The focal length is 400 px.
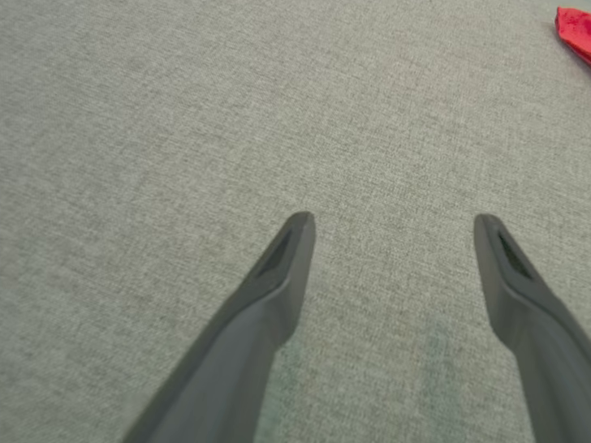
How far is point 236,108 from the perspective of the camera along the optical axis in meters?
0.17

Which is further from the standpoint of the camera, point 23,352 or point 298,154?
point 298,154

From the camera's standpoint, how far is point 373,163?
0.16m

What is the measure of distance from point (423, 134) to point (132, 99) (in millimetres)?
122

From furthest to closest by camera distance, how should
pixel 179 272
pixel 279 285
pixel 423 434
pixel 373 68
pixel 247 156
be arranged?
pixel 373 68
pixel 247 156
pixel 179 272
pixel 423 434
pixel 279 285

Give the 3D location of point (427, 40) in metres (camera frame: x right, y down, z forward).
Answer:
(0.074, -0.104, 0.212)

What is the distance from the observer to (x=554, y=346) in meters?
0.06

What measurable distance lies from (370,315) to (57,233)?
4.17 inches

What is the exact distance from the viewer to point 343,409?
0.391 feet

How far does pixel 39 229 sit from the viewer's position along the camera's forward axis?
147 millimetres

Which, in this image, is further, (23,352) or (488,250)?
(23,352)

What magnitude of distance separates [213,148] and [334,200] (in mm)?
52

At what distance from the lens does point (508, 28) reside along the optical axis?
0.760 feet

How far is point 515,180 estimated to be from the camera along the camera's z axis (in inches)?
6.19

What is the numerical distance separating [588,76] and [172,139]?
0.769ft

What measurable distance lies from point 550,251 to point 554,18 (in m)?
0.22

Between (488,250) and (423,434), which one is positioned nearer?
(488,250)

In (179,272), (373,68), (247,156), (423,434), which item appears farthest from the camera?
(373,68)

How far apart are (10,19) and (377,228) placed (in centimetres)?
19.5

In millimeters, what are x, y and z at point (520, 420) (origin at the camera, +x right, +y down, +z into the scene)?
(70, 63, 114)

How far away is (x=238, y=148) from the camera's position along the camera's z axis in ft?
0.53

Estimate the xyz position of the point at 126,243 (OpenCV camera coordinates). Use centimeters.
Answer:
(-5.4, 0.7, 14.4)

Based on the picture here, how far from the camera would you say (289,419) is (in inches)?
4.69
